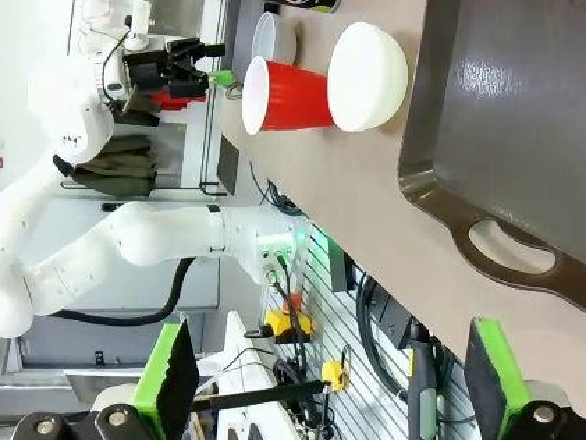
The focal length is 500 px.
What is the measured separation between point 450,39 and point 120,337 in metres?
4.55

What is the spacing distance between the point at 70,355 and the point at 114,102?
4212 millimetres

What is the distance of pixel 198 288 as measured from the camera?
4.72m

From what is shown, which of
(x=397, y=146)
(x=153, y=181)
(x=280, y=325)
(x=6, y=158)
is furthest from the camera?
(x=153, y=181)

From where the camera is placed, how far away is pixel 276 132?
84.9cm

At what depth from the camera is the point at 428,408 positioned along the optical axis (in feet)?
2.05

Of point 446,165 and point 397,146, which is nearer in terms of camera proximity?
point 446,165

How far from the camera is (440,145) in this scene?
17.20 inches

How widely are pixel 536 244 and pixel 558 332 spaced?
0.07 meters

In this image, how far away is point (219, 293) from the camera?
4805 mm

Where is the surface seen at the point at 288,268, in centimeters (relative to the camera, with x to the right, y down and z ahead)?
(-1.0, 10.6, 110.8)

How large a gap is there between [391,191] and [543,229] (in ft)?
0.68

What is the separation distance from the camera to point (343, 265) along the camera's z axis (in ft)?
2.96

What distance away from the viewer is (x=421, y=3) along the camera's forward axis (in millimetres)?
456

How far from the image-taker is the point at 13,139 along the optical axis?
357.5cm

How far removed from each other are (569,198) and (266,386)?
3.189 feet

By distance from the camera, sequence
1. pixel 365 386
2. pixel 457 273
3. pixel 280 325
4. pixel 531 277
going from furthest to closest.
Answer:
pixel 280 325 > pixel 365 386 > pixel 457 273 > pixel 531 277

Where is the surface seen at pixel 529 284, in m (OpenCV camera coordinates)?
(0.155, 0.044, 0.305)

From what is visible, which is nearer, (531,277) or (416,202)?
(531,277)

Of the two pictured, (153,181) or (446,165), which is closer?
(446,165)

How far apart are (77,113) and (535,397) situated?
78.3 cm

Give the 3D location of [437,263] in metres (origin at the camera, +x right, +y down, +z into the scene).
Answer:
(0.132, 0.041, 0.447)

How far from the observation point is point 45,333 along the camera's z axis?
4137 millimetres
